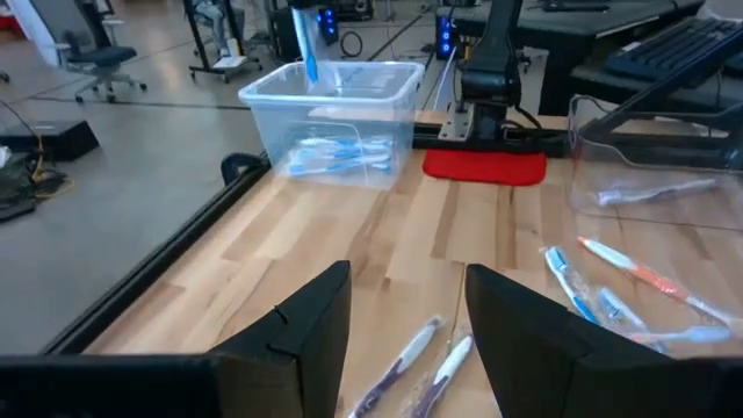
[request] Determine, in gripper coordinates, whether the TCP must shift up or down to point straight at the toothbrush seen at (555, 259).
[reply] down
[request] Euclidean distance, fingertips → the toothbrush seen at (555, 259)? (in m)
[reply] 0.367
